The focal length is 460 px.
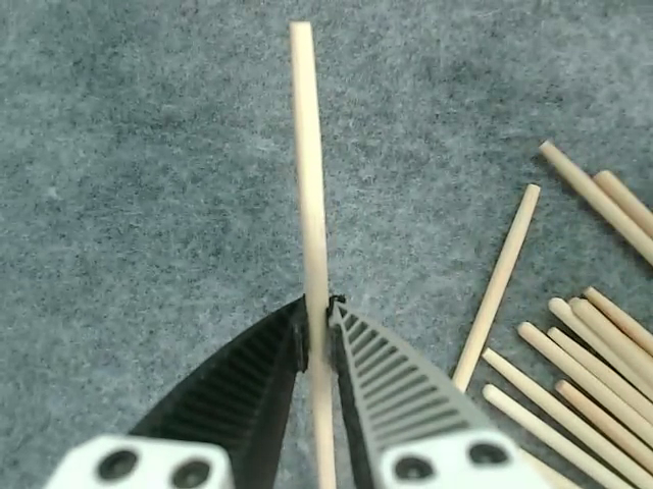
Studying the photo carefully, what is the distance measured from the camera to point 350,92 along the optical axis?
0.574 feet

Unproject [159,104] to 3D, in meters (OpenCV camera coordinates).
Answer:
(-0.067, -0.056, 0.184)

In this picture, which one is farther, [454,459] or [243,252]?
[243,252]

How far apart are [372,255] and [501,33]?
0.309ft

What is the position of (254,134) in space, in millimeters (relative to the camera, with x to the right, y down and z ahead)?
(-28, -42, 179)

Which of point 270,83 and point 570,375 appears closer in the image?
point 570,375

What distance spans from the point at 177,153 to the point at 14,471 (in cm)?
14.3

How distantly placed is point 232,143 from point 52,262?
0.286ft

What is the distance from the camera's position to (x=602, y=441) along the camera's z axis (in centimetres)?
15.5

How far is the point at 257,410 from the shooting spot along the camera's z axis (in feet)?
0.294

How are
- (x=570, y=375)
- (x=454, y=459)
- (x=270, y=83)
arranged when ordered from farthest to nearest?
(x=270, y=83), (x=570, y=375), (x=454, y=459)

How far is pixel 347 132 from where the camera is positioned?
0.174 metres

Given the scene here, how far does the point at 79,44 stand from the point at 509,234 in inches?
7.35

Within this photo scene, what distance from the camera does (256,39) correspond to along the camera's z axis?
0.594ft

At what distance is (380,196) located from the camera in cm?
17.1

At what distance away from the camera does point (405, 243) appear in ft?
0.555

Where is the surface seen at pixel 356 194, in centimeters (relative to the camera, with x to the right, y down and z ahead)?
(1.1, -1.9, 17.2)

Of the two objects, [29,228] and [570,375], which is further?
[29,228]

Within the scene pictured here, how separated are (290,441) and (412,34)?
0.519 ft

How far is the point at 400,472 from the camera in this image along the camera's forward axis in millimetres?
70

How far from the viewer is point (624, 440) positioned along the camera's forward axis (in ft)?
0.504

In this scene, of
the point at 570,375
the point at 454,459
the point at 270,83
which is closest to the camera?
the point at 454,459

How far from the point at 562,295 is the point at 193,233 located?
13.7 cm
